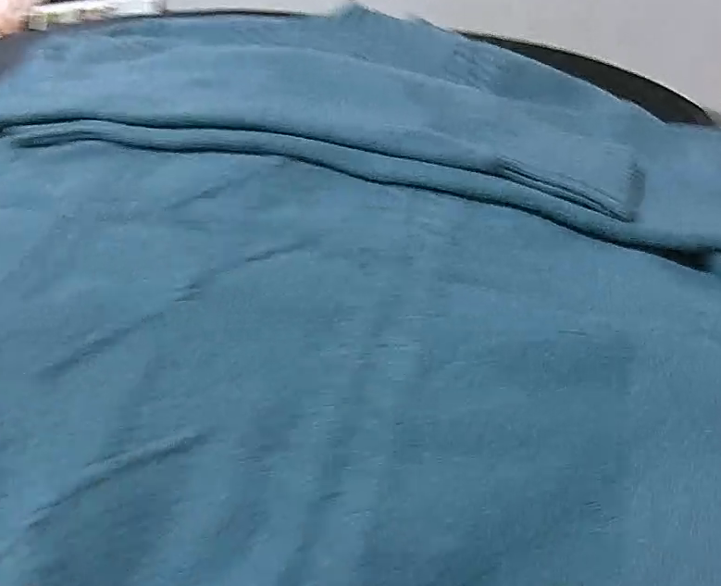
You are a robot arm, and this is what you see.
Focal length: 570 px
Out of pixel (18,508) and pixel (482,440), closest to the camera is pixel (18,508).
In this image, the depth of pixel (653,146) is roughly 11.3 in.
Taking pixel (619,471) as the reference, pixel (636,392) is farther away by 0.8 in.
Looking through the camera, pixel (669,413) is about 5.9 in away.
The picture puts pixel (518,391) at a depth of 6.1 in.
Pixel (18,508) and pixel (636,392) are 6.9 in apart.
